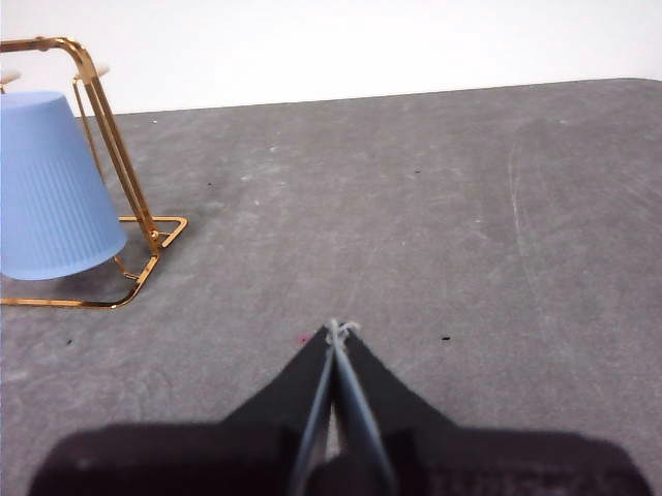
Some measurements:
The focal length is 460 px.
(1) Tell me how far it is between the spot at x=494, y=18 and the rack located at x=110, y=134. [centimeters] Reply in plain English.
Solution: Best guess: 55.8 centimetres.
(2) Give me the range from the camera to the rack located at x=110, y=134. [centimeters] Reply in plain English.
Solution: 32.9 centimetres, roughly.
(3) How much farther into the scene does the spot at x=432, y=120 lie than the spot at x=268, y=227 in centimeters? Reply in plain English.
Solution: Looks like 19.5 centimetres.
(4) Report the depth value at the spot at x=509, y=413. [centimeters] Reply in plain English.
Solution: Depth: 24.1 centimetres.
